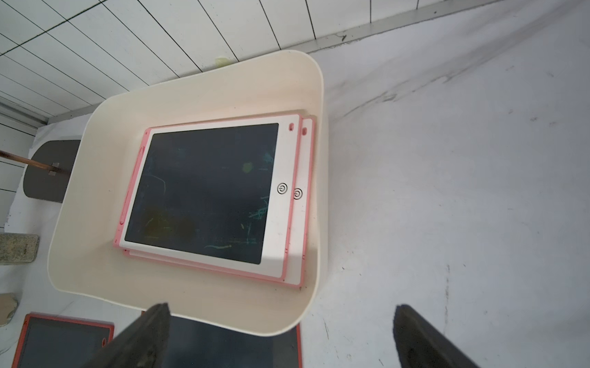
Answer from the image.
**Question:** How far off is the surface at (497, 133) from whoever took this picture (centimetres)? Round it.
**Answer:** Its depth is about 23 centimetres.

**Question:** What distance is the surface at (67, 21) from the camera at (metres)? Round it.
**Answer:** Its depth is about 0.33 metres.

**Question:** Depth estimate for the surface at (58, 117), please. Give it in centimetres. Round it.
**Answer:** Around 55 centimetres.

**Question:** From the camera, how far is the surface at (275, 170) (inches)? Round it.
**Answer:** The surface at (275, 170) sits about 11 inches away.

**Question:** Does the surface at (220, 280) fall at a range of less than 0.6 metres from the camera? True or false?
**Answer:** True.

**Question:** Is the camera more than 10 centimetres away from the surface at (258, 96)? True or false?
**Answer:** True.

